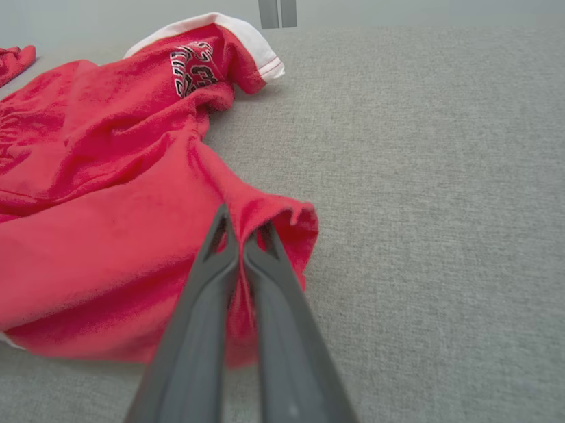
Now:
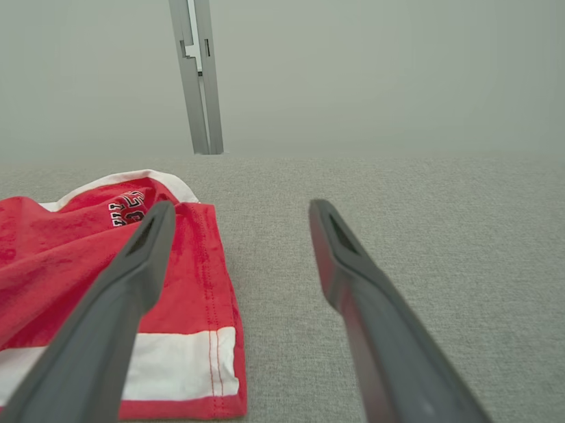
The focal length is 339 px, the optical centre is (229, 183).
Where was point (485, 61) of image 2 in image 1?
out of view
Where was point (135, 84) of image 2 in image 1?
out of view
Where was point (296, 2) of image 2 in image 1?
out of view
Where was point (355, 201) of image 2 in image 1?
[488, 64]
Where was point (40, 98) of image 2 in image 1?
out of view
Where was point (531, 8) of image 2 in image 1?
out of view
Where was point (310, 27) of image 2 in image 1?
out of view
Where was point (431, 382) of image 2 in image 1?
on the gripper
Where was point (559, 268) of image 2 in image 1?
out of view
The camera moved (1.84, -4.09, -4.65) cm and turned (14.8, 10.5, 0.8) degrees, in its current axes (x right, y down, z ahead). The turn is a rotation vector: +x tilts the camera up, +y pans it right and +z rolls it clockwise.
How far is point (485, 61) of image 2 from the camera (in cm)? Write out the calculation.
Match in image 1: out of view, so can't triangulate
Depth by eye ≈ 65.4 cm
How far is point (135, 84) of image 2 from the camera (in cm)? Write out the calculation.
Match in image 1: out of view, so can't triangulate
Depth by eye ≈ 77.4 cm
